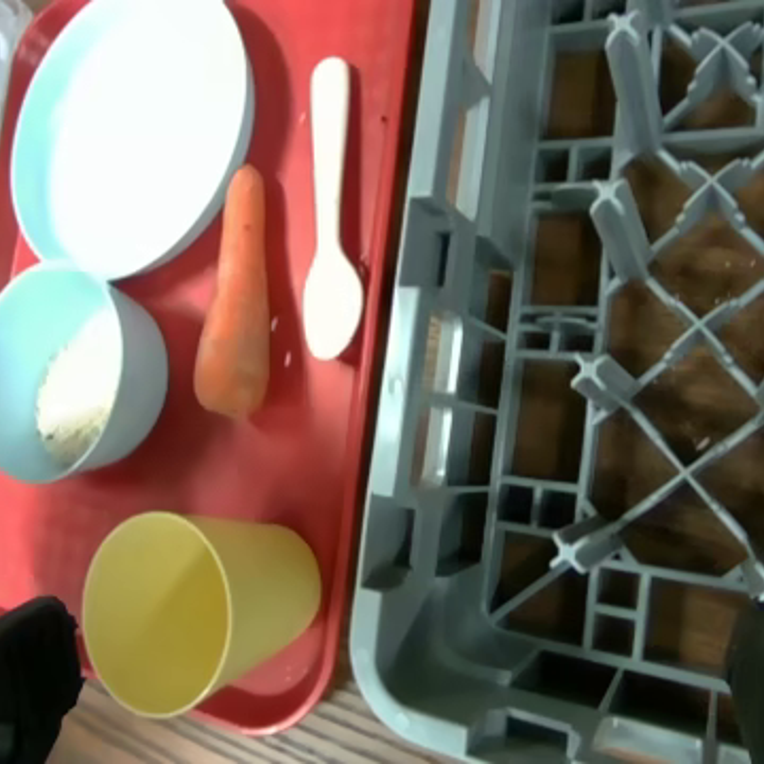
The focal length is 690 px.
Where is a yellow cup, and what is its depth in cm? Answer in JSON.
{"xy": [198, 605], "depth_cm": 30.8}
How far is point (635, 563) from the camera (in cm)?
25.8
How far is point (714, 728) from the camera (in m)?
0.214
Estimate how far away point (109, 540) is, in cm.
27.5
